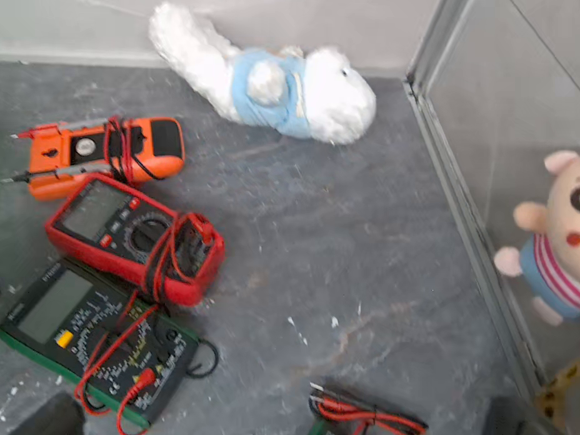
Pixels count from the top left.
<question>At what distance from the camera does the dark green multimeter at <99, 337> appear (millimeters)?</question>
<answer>388 millimeters.</answer>
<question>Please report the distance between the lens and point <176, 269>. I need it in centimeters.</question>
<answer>40.7 centimeters.</answer>
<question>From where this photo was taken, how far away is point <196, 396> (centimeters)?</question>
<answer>40.8 centimeters.</answer>
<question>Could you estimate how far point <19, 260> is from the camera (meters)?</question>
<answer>0.446 meters.</answer>
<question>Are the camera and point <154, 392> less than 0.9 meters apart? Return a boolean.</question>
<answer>True</answer>
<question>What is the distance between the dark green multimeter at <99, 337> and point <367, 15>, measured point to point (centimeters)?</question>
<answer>54.6 centimeters.</answer>
